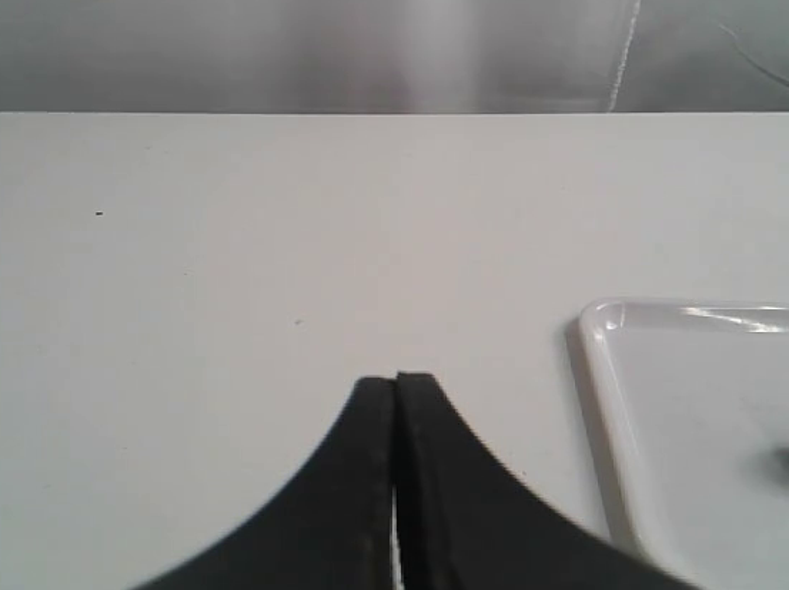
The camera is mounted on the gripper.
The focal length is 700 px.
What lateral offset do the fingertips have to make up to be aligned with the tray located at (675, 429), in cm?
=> 14.2cm right
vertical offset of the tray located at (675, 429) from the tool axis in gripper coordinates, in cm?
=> 12.7cm down
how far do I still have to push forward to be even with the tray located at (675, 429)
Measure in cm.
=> 20.0cm
